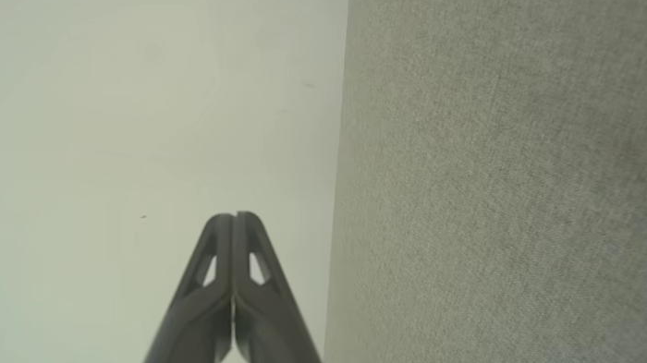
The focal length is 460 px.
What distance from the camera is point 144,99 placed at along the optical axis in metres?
0.479

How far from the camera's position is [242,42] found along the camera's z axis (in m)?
0.487

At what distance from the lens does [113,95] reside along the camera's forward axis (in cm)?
46.9

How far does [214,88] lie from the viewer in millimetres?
495

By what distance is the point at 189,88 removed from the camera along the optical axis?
1.601 feet

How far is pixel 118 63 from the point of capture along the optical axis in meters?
0.460

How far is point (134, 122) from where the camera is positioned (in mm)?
483

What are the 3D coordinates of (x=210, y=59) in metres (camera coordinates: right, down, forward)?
(-0.121, -0.131, 0.484)

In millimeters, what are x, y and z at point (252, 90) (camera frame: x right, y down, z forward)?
(-79, -101, 507)

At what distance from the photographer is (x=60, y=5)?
0.430 m

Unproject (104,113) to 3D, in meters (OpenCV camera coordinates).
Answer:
(-0.238, -0.076, 0.472)

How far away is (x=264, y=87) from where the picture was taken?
51.0 centimetres
